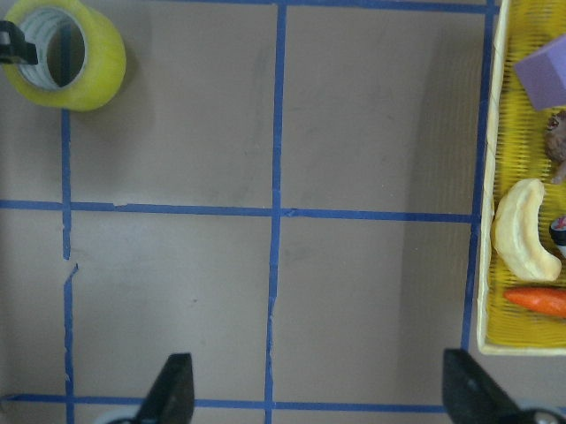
Question: How far into the scene is the point at (x=276, y=71), counting from the camera? Roughly is fine.
Answer: 46 cm

Question: How far into the scene is the point at (x=201, y=79), counting from the camera? Roughly is fine.
Answer: 47 cm

Question: How far into the scene is the point at (x=467, y=210), counting from the camera? Roughly is fine.
Answer: 48 cm

Question: How far into the scene is the point at (x=523, y=294), counting from the camera? Roughly is fine.
Answer: 46 cm

Question: How far into the scene is the point at (x=363, y=86), counting from the camera? Roughly is fine.
Answer: 47 cm

